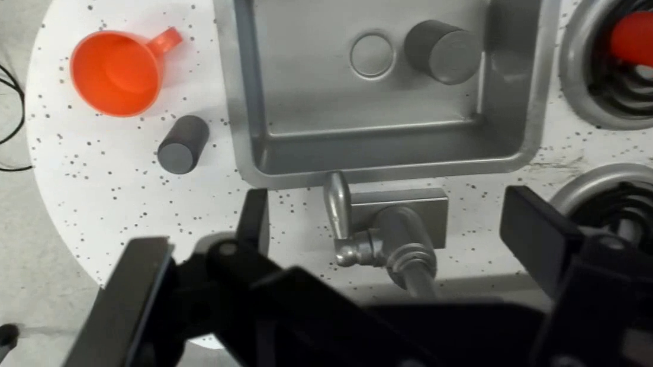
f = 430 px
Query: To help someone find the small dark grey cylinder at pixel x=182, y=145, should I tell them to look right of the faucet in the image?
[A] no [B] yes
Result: A
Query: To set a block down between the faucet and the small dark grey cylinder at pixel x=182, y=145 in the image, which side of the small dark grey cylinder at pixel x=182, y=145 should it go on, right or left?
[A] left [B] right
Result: B
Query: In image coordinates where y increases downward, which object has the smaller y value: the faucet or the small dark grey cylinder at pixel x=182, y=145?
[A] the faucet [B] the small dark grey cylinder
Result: B
